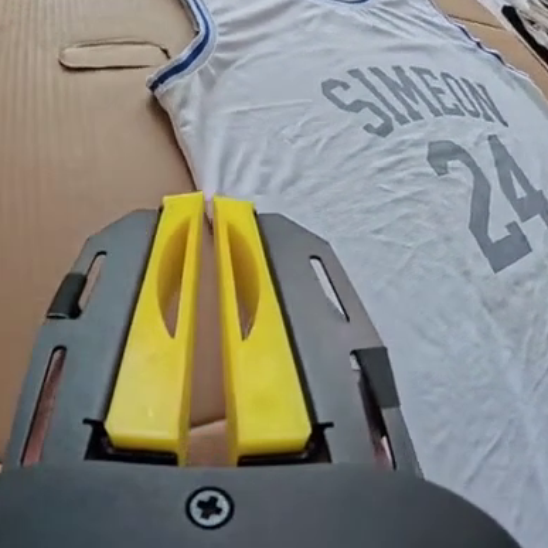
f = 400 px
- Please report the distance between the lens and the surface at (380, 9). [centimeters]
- 63.1 centimeters
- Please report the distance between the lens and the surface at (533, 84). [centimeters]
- 72.1 centimeters
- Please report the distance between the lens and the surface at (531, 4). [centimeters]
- 94.8 centimeters
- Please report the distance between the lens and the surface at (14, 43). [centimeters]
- 33.1 centimeters
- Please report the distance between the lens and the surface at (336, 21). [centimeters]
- 54.3 centimeters
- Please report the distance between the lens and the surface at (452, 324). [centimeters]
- 37.0 centimeters
